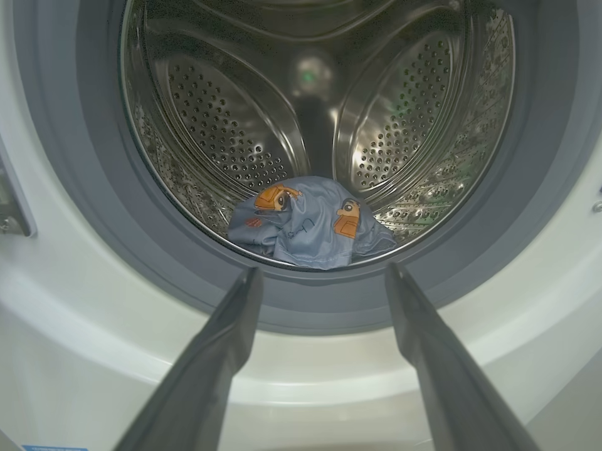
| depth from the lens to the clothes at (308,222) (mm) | 314 |
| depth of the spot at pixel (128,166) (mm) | 207 |
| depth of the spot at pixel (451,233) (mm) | 250 |
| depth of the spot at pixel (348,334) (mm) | 266 |
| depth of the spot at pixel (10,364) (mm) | 254 |
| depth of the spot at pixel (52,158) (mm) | 169 |
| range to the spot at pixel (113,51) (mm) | 171 |
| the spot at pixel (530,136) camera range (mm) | 186 |
